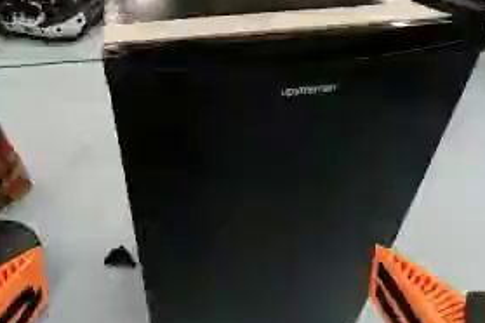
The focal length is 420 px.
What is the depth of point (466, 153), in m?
1.549
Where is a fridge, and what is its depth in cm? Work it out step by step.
Location: (266, 186)
Edge pixels: (124, 169), (453, 114)
Size in pixels = √((453 − 124)² + (169 − 114)²) = 334 px
Actual size ≈ 45.1 cm
Distance from the camera = focal length × actual size ÷ size in pixels = 420 × 45.1 ÷ 334 = 56.7 cm
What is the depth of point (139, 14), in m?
0.512
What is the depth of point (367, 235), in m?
0.723
